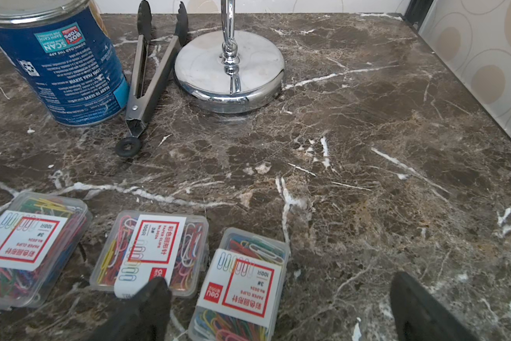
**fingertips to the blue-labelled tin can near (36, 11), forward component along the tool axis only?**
about 162 mm

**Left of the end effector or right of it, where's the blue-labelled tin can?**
left

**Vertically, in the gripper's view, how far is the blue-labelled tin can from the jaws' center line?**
82 mm up

